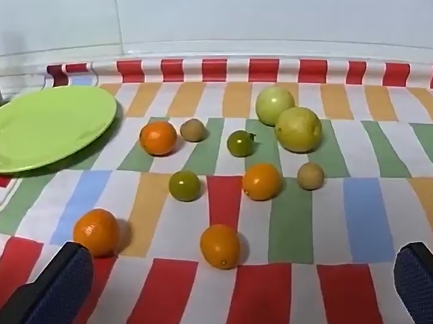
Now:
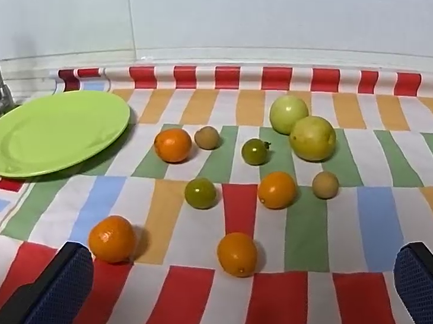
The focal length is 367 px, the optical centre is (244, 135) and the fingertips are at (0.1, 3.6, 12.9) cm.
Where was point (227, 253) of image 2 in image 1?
[209, 245]
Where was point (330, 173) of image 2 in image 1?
[315, 164]
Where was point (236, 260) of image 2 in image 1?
[219, 252]
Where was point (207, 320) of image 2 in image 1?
[190, 312]
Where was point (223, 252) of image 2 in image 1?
[205, 244]
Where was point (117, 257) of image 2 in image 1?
[101, 251]
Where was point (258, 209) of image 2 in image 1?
[242, 201]
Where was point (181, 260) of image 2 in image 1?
[164, 252]
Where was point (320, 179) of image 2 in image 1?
[305, 170]
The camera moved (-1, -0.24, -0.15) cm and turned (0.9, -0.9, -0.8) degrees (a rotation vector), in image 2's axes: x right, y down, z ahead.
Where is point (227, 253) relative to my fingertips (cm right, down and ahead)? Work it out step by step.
In image 1: (209, 245)
Lens distortion: small
Corrected for the turn = (209, 245) rotated by (-0.9, 0.9, 0.8) degrees = (213, 251)
Parallax in x = 213 - 227 = -14 px
Pixels from centre = 213 - 244 = -31 px
Depth = (focal length * move right - pixels from centre * move ahead) / parallax = (367 * (-1) - (-31) * (-0.15)) / (-14) = (-367 - 4.65) / (-14) = -371.65 / (-14) = 26.5 cm
Right of the camera ≈ -1.3 cm
Down from the camera ≈ 8.8 cm
From the fingertips = (right, down, depth) - fingertips = (-1.3, 8.8, 26.5) - (0.1, 3.6, 12.9) = (-1.4, 5.2, 13.6) cm
Between the fingers? no
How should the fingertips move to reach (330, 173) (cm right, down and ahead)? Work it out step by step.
In image 1: (315, 164)
Lens distortion: small
Corrected for the turn = (315, 164) rotated by (-0.9, 0.9, 0.8) degrees = (321, 171)
Parallax in x = 321 - 330 = -9 px, too small to triangulate
Depth by eye ≈ 34.9 cm
Right of the camera = (x - centre x) * depth / focal length = (330 - 244) * 34.9 / 367 = 8.2 cm
Down from the camera = (y - centre y) * depth / focal length = (173 - 135) * 34.9 / 367 = 3.6 cm
From the fingertips = (right, down, depth) - fingertips = (8.2, 3.6, 34.9) - (0.1, 3.6, 12.9) = (8.1, 0.0, 22.0) cm
Between the fingers? no
